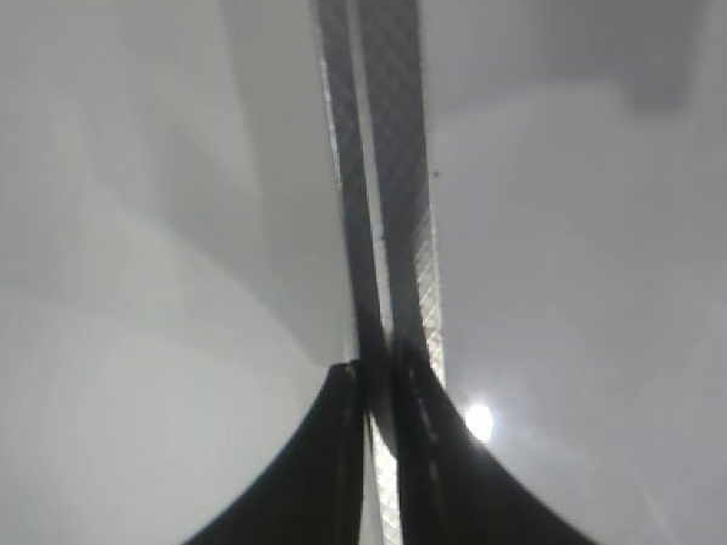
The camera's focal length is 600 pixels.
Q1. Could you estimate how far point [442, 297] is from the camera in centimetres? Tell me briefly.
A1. 12.2 cm from the camera.

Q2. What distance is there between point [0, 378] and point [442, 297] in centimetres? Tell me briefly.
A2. Estimated: 9.4 cm.

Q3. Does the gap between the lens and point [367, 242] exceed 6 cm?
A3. yep

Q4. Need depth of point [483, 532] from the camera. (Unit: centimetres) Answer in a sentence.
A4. Point [483, 532] sits about 6.7 cm away.

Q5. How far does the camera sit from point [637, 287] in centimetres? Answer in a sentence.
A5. Its depth is about 12.4 cm.

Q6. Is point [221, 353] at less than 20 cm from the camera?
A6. yep

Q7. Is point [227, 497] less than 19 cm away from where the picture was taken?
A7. yep

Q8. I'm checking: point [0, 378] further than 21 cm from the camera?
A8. nope

